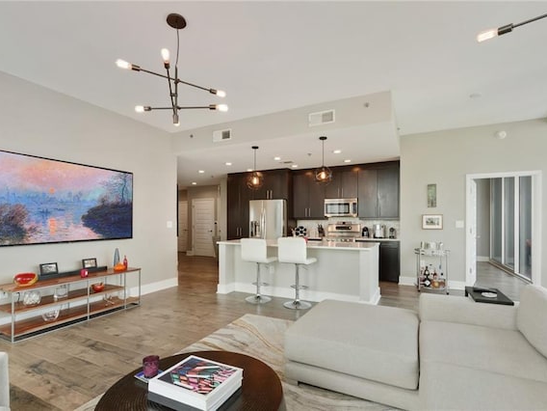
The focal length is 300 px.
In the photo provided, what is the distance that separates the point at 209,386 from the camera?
1.39 metres

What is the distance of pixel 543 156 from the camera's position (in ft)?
16.8

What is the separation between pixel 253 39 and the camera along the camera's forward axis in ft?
9.40

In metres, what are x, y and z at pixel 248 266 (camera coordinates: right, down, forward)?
(-0.44, 1.09, 5.34)

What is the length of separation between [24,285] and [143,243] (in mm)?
1937

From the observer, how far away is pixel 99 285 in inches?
167

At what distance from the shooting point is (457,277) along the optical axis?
18.6ft

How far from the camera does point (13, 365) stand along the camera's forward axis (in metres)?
2.66

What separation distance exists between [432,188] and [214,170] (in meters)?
5.03

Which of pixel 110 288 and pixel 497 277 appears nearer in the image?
pixel 110 288

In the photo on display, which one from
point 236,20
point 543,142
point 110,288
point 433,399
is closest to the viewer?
point 433,399

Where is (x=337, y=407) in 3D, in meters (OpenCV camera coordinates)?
(0.43, 1.34, 1.99)

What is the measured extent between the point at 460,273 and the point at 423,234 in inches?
37.2

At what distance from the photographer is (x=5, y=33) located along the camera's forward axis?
280cm

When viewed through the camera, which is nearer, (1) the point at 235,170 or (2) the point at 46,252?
(2) the point at 46,252

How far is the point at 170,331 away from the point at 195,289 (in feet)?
6.78

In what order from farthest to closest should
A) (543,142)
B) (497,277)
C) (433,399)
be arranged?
(497,277)
(543,142)
(433,399)

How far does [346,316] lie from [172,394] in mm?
1513

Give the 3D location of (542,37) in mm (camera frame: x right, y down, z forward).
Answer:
(2558, -1597, 2840)

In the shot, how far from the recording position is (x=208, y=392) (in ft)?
4.42

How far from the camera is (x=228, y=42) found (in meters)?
2.93

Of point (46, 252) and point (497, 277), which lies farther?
point (497, 277)

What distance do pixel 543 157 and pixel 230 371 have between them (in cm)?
627
